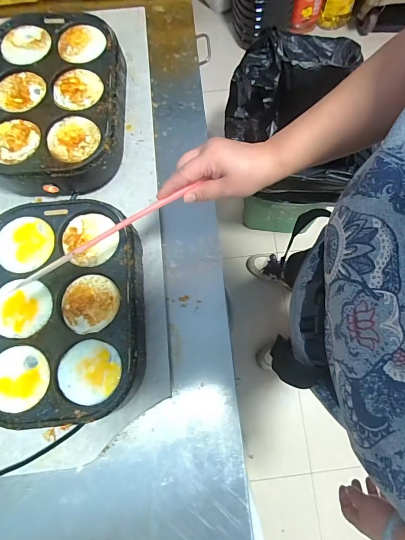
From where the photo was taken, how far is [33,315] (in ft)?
1.545

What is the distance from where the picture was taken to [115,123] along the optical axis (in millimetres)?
543

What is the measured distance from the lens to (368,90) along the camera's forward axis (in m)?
0.333

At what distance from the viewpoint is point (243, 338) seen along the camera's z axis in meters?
1.223

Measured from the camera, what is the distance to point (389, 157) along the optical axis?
0.217 m

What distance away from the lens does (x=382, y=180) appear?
21.8 centimetres

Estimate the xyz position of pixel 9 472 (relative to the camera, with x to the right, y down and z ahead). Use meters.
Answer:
(-0.256, 0.272, 0.484)

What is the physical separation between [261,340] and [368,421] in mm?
1029

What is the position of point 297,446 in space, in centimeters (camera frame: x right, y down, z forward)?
(33.8, 62.3, 118.3)

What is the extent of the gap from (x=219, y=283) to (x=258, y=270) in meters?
0.761

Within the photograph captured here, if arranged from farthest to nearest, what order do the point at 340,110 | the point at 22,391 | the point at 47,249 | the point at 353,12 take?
the point at 353,12 > the point at 47,249 > the point at 22,391 > the point at 340,110

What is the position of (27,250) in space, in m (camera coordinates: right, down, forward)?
(-0.239, -0.027, 0.495)

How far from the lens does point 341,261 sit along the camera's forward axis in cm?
23.9

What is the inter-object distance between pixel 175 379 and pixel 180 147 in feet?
1.280

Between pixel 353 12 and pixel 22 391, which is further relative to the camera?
pixel 353 12

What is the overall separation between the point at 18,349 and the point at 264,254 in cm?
98.8

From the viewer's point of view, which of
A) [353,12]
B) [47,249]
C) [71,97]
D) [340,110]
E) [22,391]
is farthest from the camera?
[353,12]

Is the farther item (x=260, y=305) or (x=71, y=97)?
(x=260, y=305)

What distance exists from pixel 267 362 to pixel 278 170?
0.961m

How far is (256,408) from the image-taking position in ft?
4.021

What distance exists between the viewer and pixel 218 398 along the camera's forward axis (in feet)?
1.658

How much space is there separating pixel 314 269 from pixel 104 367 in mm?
288

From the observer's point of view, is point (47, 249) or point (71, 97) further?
point (71, 97)
